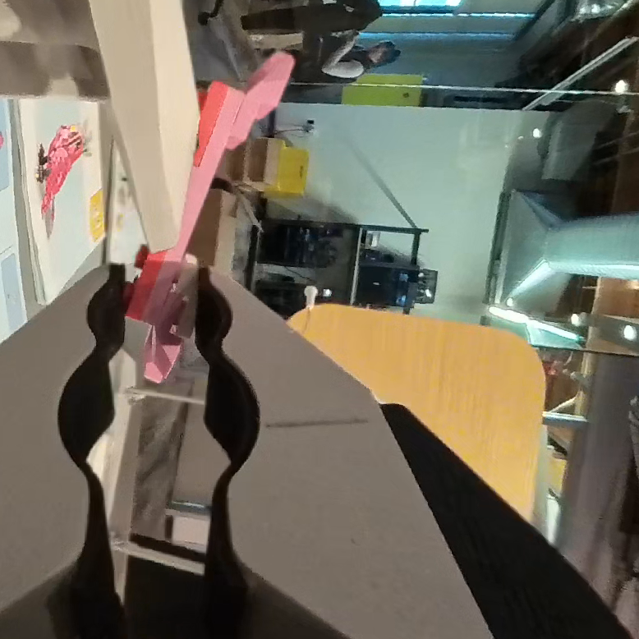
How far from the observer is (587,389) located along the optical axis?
170.53 inches

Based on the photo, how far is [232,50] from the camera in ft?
14.772

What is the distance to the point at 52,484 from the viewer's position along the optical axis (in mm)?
76

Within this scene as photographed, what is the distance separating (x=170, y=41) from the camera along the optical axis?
0.111m

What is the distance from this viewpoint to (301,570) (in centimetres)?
7.2

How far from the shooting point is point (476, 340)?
0.605 meters

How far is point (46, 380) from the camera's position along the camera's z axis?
0.305ft

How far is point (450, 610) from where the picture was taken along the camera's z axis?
0.072 metres

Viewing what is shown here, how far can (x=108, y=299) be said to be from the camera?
116 mm
